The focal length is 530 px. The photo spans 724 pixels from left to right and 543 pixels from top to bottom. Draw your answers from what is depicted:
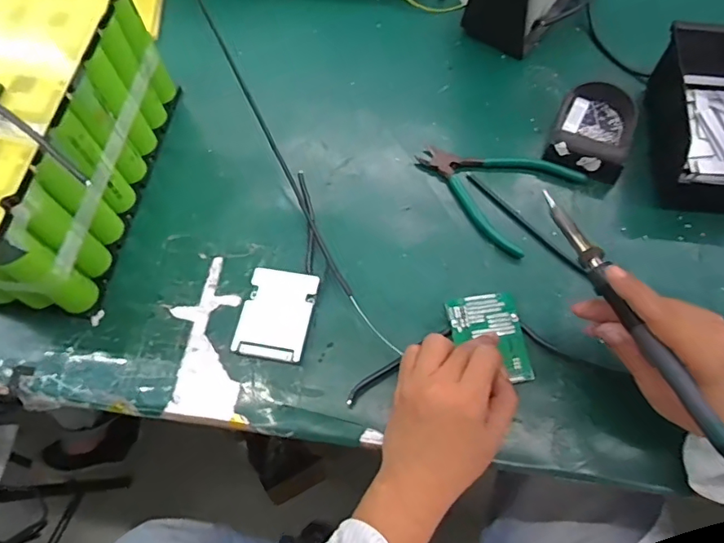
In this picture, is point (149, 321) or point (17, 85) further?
point (149, 321)

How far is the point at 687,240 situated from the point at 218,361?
0.449 metres

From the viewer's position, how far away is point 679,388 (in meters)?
0.336

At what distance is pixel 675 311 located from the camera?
341 millimetres

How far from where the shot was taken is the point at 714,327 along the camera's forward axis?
13.60 inches

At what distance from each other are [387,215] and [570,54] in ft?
0.954

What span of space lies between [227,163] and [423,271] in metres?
0.229

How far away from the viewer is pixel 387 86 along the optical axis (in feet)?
1.927

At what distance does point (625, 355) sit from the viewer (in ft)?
1.204

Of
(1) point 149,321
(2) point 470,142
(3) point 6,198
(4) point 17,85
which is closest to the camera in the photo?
(3) point 6,198

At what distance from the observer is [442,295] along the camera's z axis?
48.1cm

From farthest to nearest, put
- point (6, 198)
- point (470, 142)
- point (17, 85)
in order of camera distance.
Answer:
1. point (470, 142)
2. point (17, 85)
3. point (6, 198)

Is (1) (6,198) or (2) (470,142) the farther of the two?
(2) (470,142)

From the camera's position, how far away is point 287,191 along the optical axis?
0.517 metres

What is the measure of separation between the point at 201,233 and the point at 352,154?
17.0 cm

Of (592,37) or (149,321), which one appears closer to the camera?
(149,321)

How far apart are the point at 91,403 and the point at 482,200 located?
39.4 centimetres

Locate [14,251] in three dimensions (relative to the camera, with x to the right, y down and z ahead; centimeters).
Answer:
(-24.1, -1.4, 37.6)

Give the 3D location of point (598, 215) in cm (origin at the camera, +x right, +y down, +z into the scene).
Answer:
(23.3, -5.5, 50.6)

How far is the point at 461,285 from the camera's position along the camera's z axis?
0.483 m

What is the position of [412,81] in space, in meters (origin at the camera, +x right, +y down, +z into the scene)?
(0.058, -0.213, 0.588)

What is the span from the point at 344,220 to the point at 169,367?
0.670 ft

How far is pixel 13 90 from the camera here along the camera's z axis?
1.337 ft
